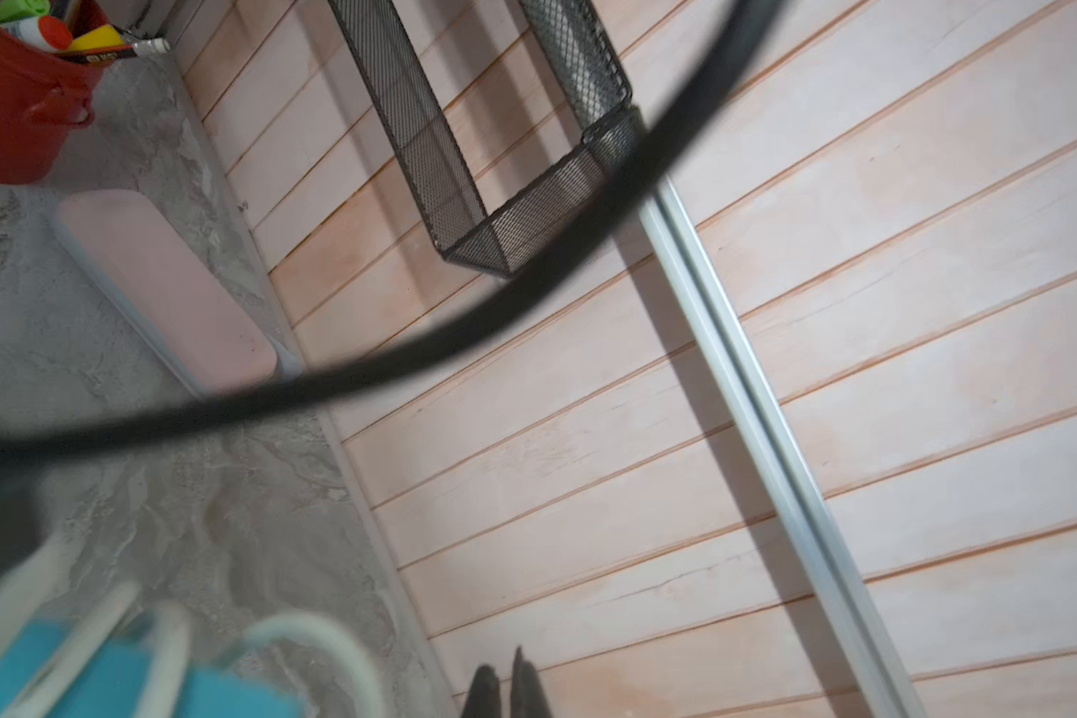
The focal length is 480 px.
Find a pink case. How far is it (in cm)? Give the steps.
Position in the image: (115, 233)
Opposite edges: (129, 320), (199, 260)
Size in pixels = √((199 − 129)² + (320 − 260)²) = 92 px
Actual size ≈ 7.0 cm
Depth = focal length × actual size / size in pixels = 480 × 7.0 / 92 = 36.5 cm
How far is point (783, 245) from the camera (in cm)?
34.7
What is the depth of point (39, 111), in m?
0.304
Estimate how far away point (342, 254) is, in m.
0.507
